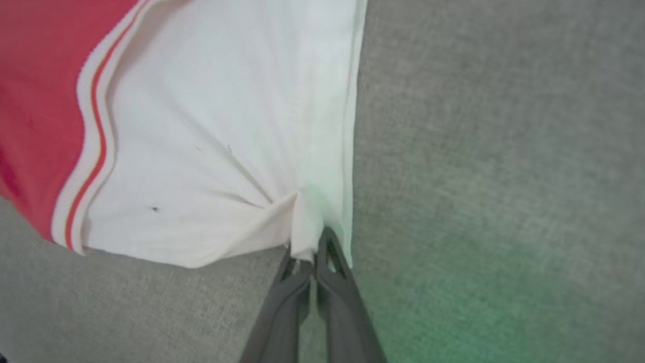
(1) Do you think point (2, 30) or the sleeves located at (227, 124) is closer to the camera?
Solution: That's the sleeves located at (227, 124).
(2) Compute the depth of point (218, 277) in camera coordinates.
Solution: Close to 98 millimetres.
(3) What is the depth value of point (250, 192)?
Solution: It's about 96 millimetres away.
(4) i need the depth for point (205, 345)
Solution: Roughly 100 millimetres.
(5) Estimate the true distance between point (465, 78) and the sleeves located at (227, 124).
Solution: Approximately 80 millimetres.
